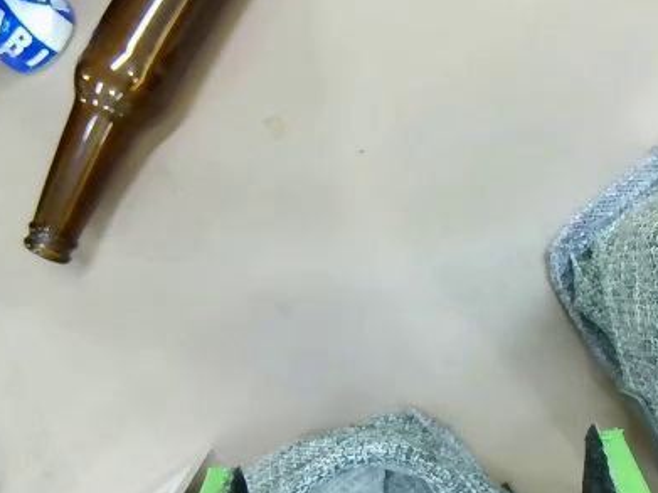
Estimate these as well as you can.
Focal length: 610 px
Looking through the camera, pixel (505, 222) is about 0.247 m away.
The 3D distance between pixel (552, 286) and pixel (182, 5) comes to 0.203 m.
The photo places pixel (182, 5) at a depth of 0.258 m.
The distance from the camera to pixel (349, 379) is 0.252 m.
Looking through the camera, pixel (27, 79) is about 0.331 m away.
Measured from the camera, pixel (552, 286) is 0.237 m away.
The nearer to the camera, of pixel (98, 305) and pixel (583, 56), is pixel (583, 56).
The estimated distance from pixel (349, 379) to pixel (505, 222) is 0.093 m.
